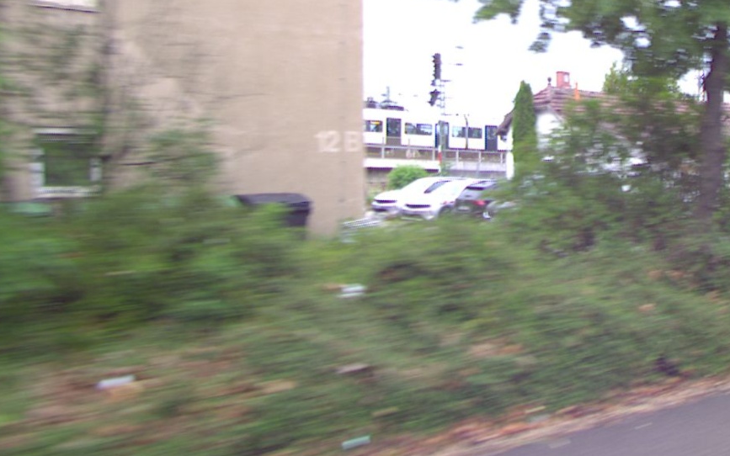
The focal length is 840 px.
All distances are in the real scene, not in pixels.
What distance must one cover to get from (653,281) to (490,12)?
3.17 meters

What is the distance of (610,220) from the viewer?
950 centimetres

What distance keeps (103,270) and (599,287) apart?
145 inches

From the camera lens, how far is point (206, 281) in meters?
5.78

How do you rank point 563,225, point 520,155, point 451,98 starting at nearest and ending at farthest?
point 563,225 < point 520,155 < point 451,98

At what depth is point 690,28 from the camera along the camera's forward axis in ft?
26.8

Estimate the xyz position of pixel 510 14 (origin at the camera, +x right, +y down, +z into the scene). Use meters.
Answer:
(1.64, -2.31, 9.21)

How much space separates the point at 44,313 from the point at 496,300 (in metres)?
2.87

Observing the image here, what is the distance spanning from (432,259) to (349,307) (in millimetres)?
876

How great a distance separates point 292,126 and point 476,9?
8768 millimetres

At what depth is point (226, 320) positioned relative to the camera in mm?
5379

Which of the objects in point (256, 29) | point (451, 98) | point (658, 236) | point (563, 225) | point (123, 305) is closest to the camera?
point (123, 305)

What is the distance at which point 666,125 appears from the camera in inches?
418

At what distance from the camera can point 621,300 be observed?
643 cm

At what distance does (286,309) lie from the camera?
5.54 metres

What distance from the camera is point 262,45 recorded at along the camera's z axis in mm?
16360

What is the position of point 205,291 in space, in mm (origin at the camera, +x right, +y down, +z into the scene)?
(-927, 364, 5310)

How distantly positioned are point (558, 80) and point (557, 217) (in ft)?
86.3

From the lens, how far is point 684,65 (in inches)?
367

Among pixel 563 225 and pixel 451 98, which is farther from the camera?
pixel 451 98

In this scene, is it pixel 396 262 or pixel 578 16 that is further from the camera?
pixel 578 16

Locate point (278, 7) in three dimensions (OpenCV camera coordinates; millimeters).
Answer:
(-1607, -4095, 16491)

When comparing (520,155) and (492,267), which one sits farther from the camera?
(520,155)
